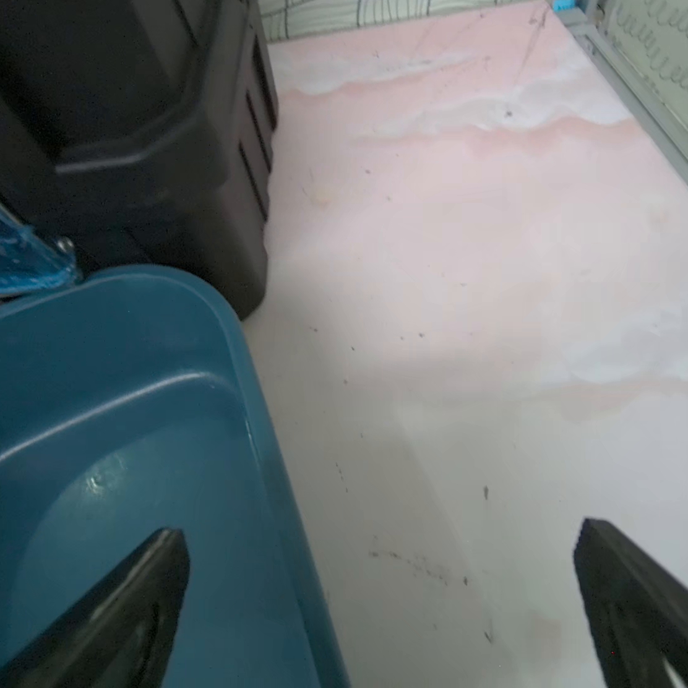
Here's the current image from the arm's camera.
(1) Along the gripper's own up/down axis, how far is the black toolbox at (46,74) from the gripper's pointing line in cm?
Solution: Up 9.0 centimeters
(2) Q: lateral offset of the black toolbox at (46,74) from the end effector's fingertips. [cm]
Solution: Left 8.4 centimeters
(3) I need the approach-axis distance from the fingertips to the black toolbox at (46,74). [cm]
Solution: About 5.5 centimeters
